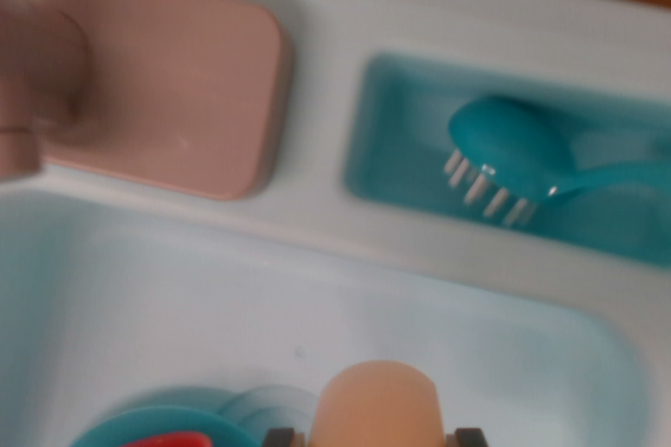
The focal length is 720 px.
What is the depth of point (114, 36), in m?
0.183
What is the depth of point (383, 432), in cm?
13.4
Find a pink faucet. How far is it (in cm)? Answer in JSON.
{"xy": [34, 83], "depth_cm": 16.3}
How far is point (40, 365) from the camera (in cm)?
25.9
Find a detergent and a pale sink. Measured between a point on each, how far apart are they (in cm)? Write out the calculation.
Detergent: at (378, 426), depth ≈ 13.6 cm
Pale sink: at (491, 355), depth ≈ 25.4 cm
Gap in the image plane ≈ 4.1 cm
Depth gap = 25.4 − 13.6 = 11.8 cm
Distance = √(gap in the image plane² + depth gap²) = √(4.1² + 11.8²) = 12.5 cm
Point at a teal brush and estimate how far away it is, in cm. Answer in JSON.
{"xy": [515, 159], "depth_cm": 19.9}
